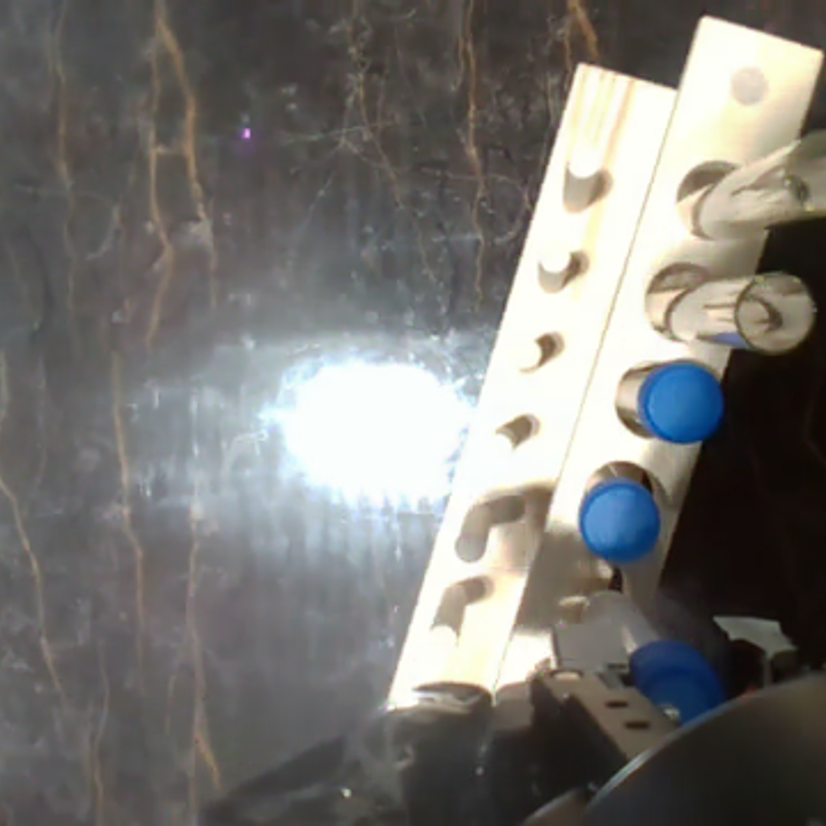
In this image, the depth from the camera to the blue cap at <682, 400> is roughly 10 in.
